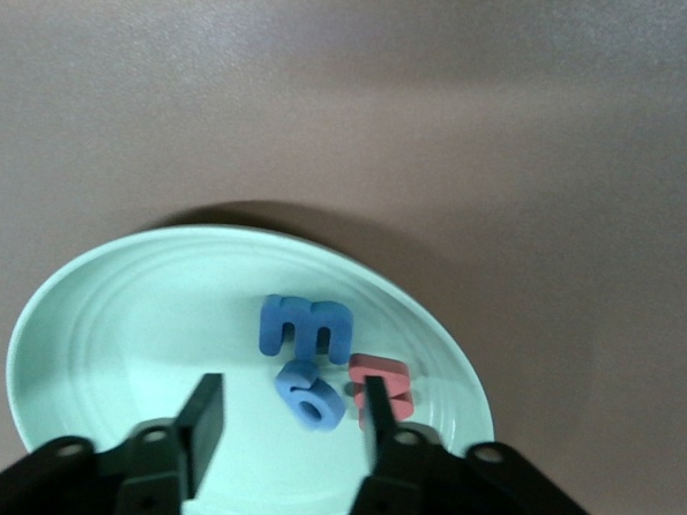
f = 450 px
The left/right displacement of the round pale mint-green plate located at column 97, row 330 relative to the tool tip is 86 millimetres left.
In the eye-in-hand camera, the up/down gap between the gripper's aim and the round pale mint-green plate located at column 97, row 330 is 22 millimetres up.
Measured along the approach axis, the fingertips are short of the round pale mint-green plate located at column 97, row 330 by 29 millimetres.
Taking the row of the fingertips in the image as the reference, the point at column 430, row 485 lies below it.
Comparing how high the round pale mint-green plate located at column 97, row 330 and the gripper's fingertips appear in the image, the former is higher.
